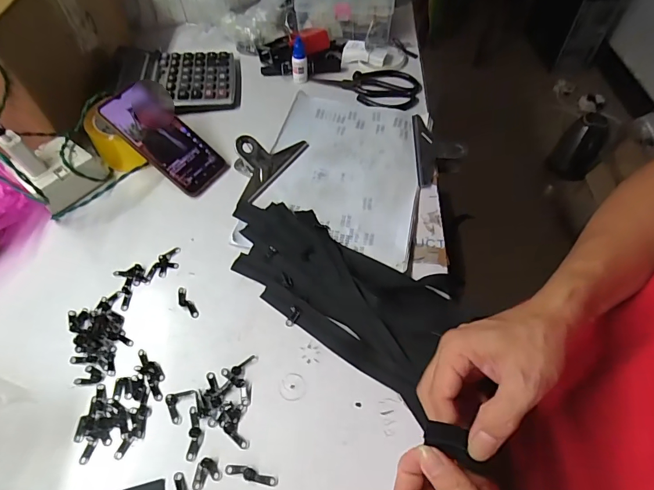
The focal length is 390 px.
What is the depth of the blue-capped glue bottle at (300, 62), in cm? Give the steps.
Edge pixels: (298, 36), (300, 83)
Real size parallel to the image plane: about 7.7 cm
Size in pixels = sqrt((300 - 298)^2 + (83 - 36)^2) = 47 px
Distance = focal length * real size / size in pixels = 390 * 7.7 / 47 = 63.9 cm
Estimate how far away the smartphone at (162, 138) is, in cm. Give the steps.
Edge pixels: (121, 92), (212, 183)
Real size parallel to the image plane: about 17.4 cm
Size in pixels = sqrt((212 - 121)^2 + (183 - 92)^2) = 129 px
Distance = focal length * real size / size in pixels = 390 * 17.4 / 129 = 52.6 cm
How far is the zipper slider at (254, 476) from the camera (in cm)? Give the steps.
Edge pixels: (225, 466), (277, 483)
Real size parallel to the image plane: about 4.7 cm
Size in pixels = sqrt((277 - 225)^2 + (483 - 466)^2) = 55 px
Distance = focal length * real size / size in pixels = 390 * 4.7 / 55 = 33.3 cm
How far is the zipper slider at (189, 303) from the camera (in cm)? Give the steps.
Edge pixels: (178, 288), (196, 318)
Real size parallel to the image plane: about 3.9 cm
Size in pixels = sqrt((196 - 178)^2 + (318 - 288)^2) = 35 px
Distance = focal length * real size / size in pixels = 390 * 3.9 / 35 = 43.5 cm
